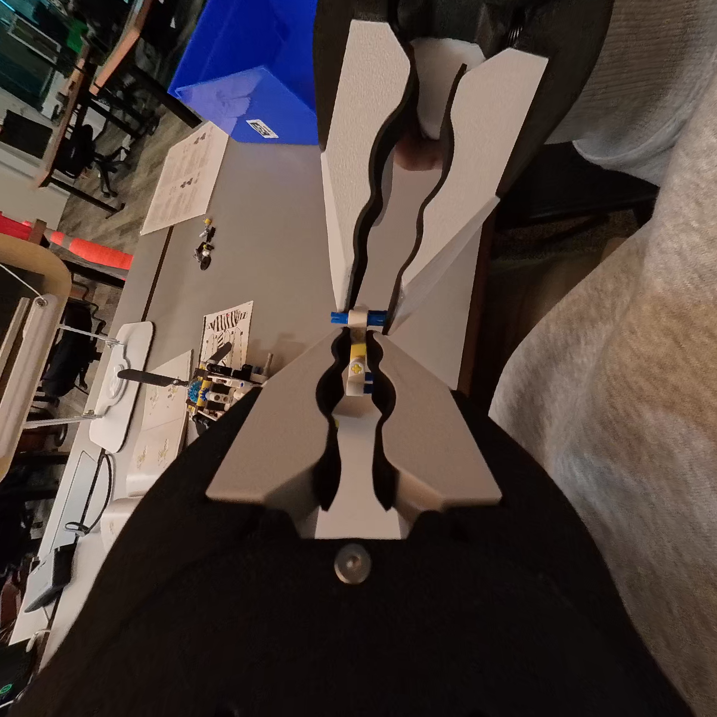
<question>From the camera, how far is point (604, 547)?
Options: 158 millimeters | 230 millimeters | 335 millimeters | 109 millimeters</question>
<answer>109 millimeters</answer>
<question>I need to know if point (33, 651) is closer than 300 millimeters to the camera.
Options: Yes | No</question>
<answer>No</answer>
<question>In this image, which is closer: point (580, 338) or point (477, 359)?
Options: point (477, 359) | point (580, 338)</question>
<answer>point (580, 338)</answer>
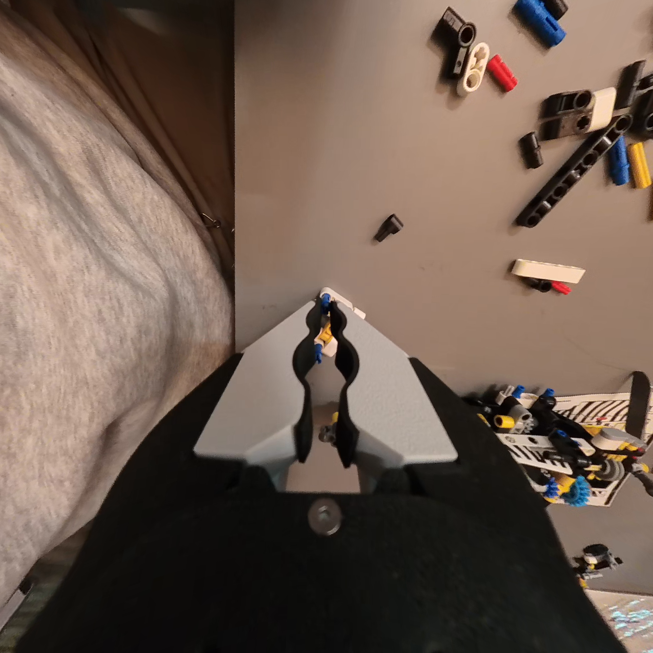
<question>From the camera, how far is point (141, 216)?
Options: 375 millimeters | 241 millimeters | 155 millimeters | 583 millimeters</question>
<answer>155 millimeters</answer>
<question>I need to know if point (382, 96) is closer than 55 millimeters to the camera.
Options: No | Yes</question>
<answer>No</answer>
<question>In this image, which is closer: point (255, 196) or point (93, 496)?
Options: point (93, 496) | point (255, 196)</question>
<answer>point (255, 196)</answer>
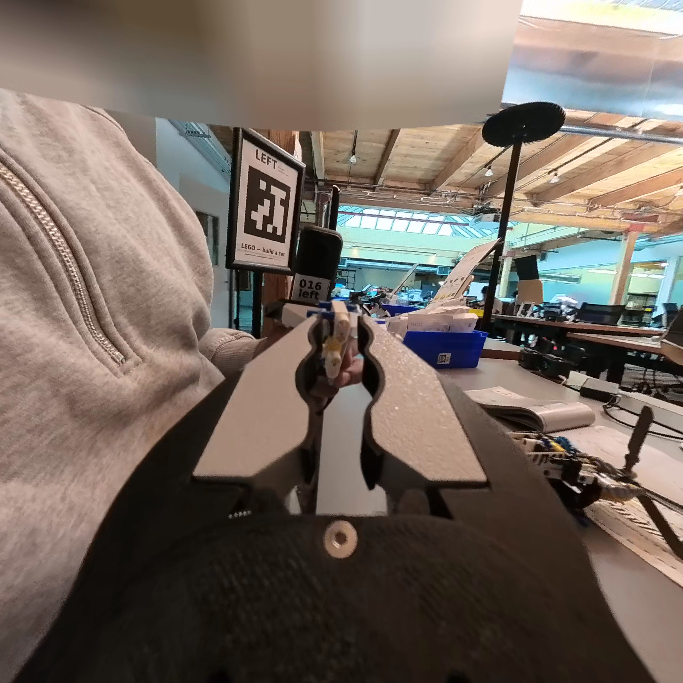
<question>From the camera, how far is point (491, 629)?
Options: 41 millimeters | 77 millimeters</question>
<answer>41 millimeters</answer>
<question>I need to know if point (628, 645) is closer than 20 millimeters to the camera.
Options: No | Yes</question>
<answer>No</answer>
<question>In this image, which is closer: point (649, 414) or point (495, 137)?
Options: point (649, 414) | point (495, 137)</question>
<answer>point (649, 414)</answer>
